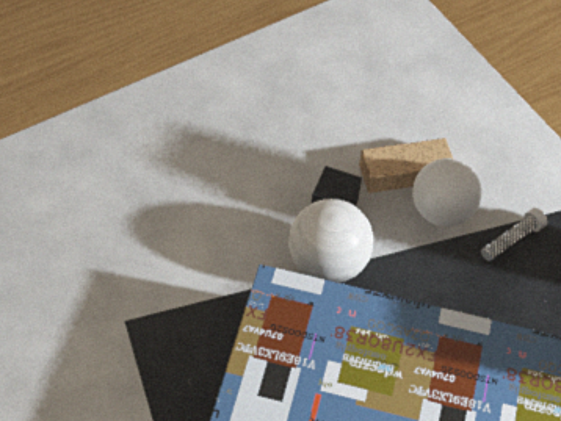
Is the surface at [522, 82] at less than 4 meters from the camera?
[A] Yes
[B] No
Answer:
A
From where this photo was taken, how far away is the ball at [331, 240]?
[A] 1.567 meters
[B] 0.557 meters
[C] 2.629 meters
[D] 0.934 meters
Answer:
D
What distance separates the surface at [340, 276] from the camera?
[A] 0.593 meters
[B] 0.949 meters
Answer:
B
